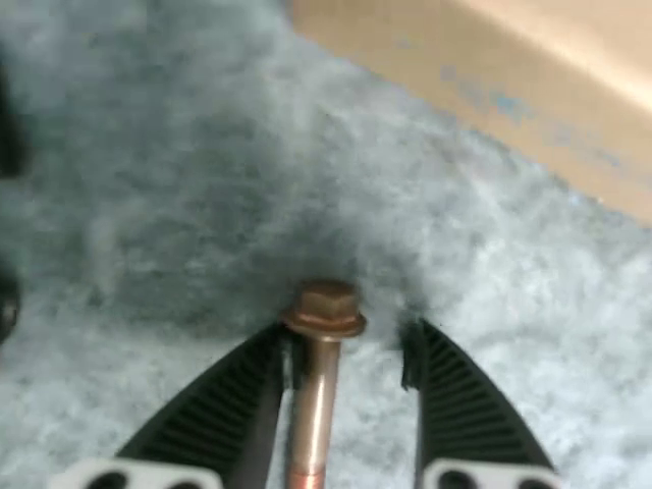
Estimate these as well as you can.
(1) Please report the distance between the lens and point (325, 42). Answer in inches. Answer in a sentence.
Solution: Point (325, 42) sits 4.2 in from the camera.
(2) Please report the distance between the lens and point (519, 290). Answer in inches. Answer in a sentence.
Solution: Point (519, 290) sits 4.7 in from the camera.
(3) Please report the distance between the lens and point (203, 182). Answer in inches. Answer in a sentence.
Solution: Point (203, 182) sits 4.5 in from the camera.
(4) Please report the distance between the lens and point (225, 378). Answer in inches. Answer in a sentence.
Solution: Point (225, 378) sits 3.7 in from the camera.
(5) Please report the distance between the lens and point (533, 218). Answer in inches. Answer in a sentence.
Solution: Point (533, 218) sits 4.6 in from the camera.
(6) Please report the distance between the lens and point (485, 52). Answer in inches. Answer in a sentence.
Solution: Point (485, 52) sits 2.9 in from the camera.
